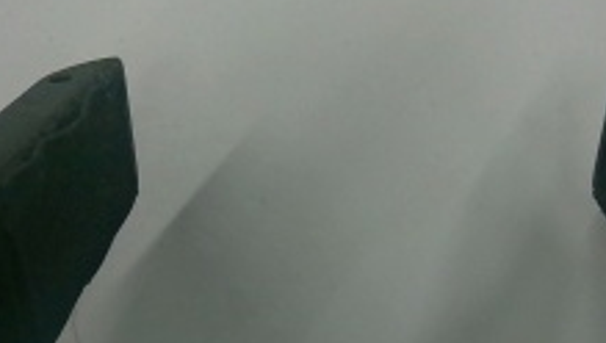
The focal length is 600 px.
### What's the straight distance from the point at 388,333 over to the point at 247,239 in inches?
1.2

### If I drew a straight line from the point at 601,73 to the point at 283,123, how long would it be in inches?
2.6

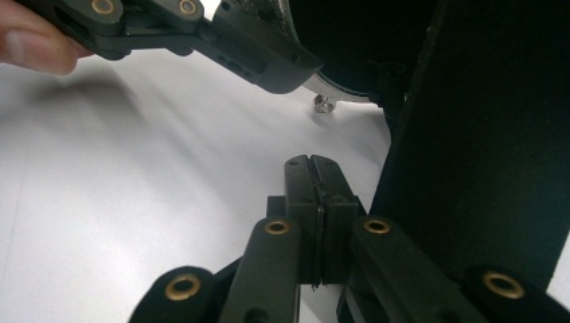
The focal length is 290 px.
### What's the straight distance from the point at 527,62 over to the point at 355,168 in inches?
3.1

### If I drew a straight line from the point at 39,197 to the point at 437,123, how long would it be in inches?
6.7

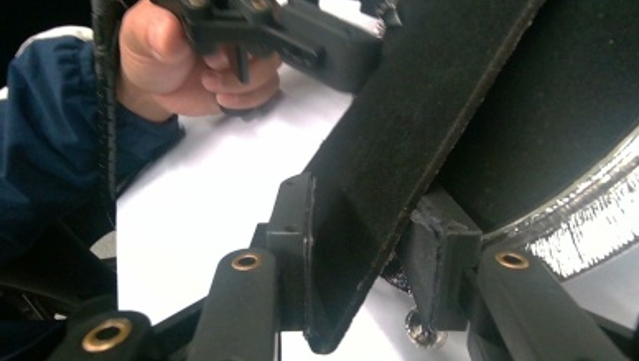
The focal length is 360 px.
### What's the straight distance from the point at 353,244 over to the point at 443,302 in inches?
1.0

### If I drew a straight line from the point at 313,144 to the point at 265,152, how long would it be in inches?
1.4

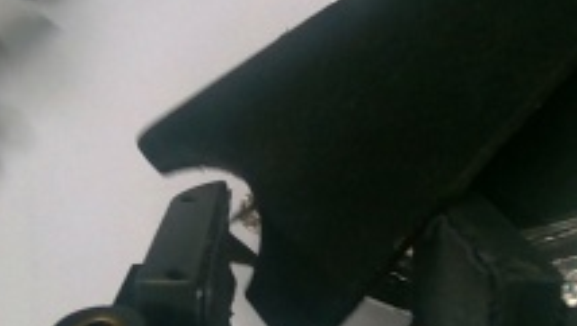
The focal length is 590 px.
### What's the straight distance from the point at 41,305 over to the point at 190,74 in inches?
3.6

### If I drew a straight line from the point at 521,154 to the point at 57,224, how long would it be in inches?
6.2

